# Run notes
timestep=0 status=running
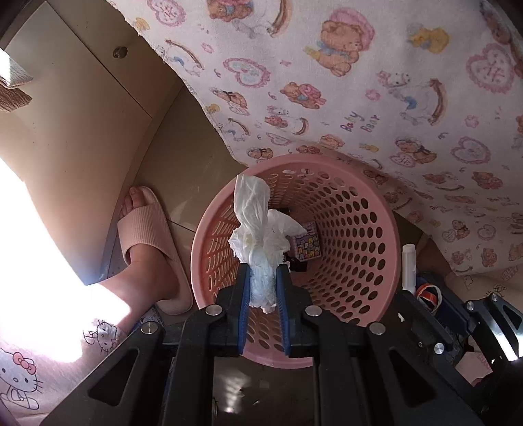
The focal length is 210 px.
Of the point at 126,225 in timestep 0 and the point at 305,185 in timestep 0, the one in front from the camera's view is the point at 305,185 in timestep 0.
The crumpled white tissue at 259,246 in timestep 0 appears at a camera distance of 12.1 cm.
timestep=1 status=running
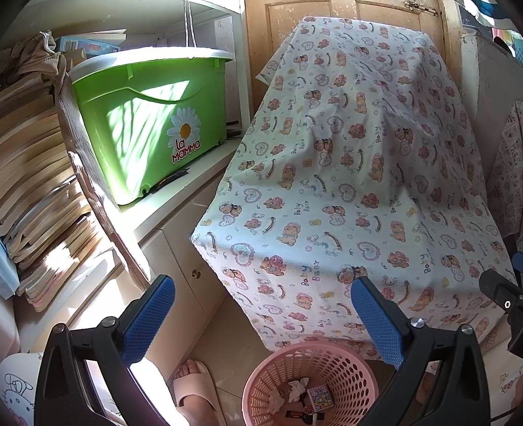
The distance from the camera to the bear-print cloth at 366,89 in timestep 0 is 9.8 cm.
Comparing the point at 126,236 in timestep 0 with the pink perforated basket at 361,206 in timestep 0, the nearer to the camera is the pink perforated basket at 361,206 in timestep 0.
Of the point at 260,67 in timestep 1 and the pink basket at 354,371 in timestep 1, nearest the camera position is the pink basket at 354,371 in timestep 1.
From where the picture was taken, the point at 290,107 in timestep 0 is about 16.0 cm away.
